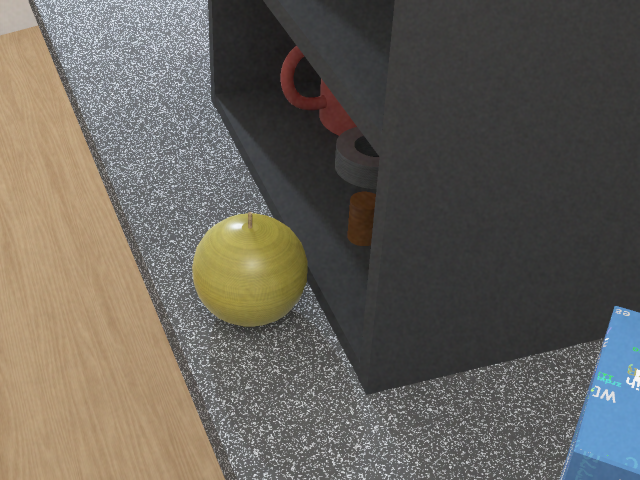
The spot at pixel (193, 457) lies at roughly 61 inches from the camera.
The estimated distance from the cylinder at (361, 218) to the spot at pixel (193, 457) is 42 inches.
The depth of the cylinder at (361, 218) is 23 inches.
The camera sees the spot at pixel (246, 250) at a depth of 21 inches.
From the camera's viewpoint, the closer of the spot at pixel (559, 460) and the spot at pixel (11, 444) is the spot at pixel (559, 460).
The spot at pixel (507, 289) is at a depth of 20 inches.
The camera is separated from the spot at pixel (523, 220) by 19 inches.
